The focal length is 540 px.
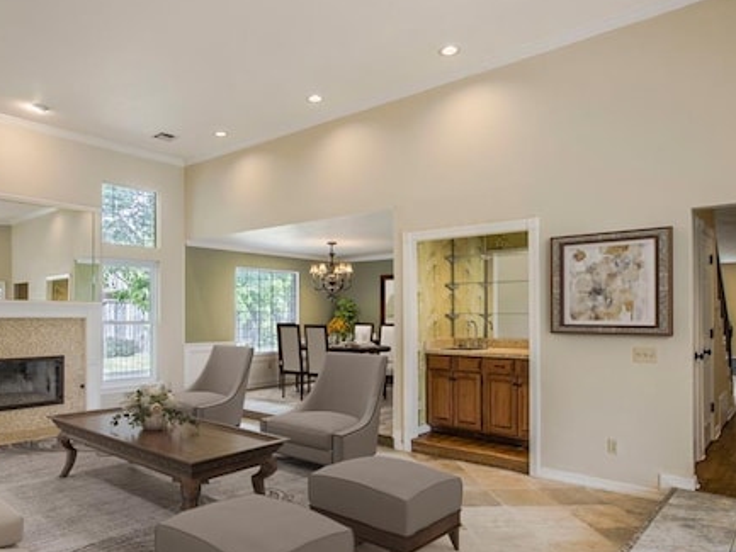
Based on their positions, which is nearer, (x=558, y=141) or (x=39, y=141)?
(x=558, y=141)

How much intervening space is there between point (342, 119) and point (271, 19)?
6.42 ft

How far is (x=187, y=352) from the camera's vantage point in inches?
313

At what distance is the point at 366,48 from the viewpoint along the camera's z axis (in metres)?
4.76

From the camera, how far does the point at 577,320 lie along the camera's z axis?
4.48 m

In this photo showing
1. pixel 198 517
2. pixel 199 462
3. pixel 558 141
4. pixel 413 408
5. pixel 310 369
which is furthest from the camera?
pixel 310 369

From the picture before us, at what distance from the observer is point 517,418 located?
5.07 meters

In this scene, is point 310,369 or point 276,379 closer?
point 310,369

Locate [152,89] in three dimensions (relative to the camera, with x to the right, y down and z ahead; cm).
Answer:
(-222, -190, 548)

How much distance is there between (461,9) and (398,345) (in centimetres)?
306

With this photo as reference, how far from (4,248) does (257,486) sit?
4453 mm

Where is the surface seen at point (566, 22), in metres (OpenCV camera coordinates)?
(1.55, -1.98, 4.49)

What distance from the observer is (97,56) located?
4.76 meters

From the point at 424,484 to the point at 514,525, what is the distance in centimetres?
105

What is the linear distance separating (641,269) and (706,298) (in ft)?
4.37

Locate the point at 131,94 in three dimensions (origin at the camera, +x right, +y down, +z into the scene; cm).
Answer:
(-247, -189, 558)

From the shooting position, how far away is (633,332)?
4213 millimetres

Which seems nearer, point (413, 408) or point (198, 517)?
point (198, 517)

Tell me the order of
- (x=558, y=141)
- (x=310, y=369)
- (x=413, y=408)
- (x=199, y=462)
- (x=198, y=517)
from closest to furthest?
(x=198, y=517) → (x=199, y=462) → (x=558, y=141) → (x=413, y=408) → (x=310, y=369)

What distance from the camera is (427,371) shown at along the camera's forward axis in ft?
18.6

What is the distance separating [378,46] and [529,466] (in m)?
3.82

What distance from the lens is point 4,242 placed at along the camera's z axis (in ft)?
19.5

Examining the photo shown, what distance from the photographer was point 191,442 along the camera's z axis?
3.68 metres
